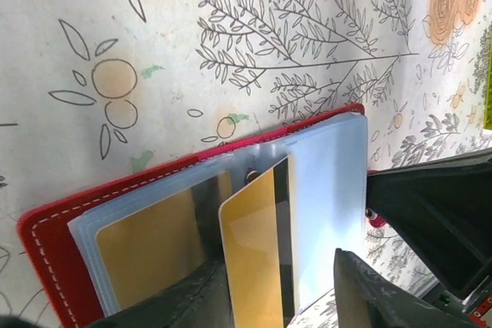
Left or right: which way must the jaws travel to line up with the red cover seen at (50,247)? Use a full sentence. To line up with the red cover seen at (50,247), the gripper must shift left.
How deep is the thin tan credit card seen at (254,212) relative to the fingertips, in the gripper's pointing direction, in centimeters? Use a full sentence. To be level with the thin tan credit card seen at (254,212), the gripper must still advance 0.9 cm.
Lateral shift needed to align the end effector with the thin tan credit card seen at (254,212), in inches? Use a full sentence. The TCP must translate sideways to align with the thin tan credit card seen at (254,212), by 0.4 in to the left.
